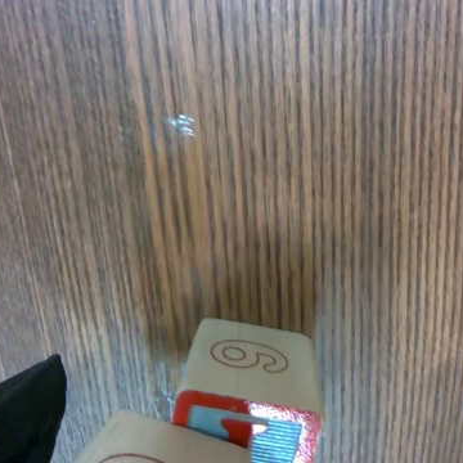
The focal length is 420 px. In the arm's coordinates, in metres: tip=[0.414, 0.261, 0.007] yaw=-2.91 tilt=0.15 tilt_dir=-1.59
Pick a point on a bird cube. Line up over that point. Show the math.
Bird cube: pixel (251, 403)
Going straight down, the gripper lands at: (265, 383)
Offset right in the image ≈ -0.003 m
Offset up in the image ≈ 0.006 m (as if seen from straight overhead; perspective puts the point's pixel below the landing spot)
Image right, in the arm's axes = (cos(yaw), sin(yaw)) = (cos(-2.91), sin(-2.91)) = (-0.973, -0.230)
Image up, in the arm's axes = (-sin(yaw), cos(yaw)) = (0.230, -0.973)
Move = offset right · image right + offset up · image up = -0.003 · (-0.973, -0.230) + 0.006 · (0.230, -0.973) = (0.004, -0.005) m
Target = tip + move = (0.414, 0.261) + (0.004, -0.005) = (0.418, 0.256) m
Distance to move = √(0.004² + (-0.005)²) = 0.006 m
Lined up already (within 0.02 m)? 0.006 < 0.02, so yes
